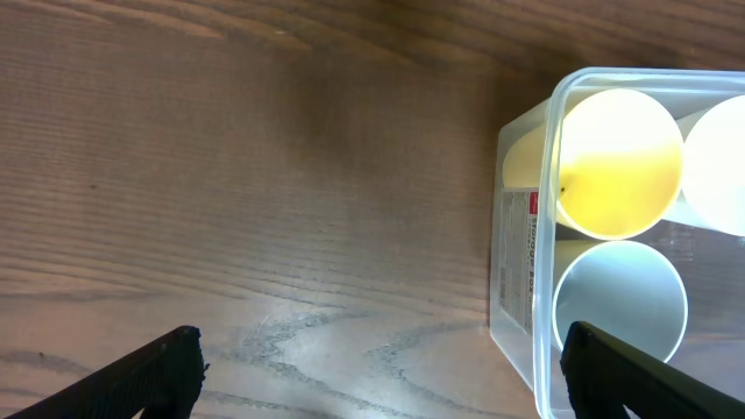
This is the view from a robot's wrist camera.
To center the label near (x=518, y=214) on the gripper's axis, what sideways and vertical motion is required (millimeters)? Right: 89 mm; down: 34 mm.
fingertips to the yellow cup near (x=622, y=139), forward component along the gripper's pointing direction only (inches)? Approx. 5.9 in.
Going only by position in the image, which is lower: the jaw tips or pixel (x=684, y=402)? Pixel (x=684, y=402).
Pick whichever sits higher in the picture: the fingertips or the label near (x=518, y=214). The label near (x=518, y=214).
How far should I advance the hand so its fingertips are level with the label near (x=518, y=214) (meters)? Approx. 0.140 m.
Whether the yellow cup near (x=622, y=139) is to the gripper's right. Yes.
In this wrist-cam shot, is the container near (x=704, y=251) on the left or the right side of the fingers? Right.
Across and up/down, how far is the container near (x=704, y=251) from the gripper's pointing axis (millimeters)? Right: 261 mm; down: 88 mm.
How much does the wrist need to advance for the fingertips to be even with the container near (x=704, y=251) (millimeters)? Approx. 182 mm.
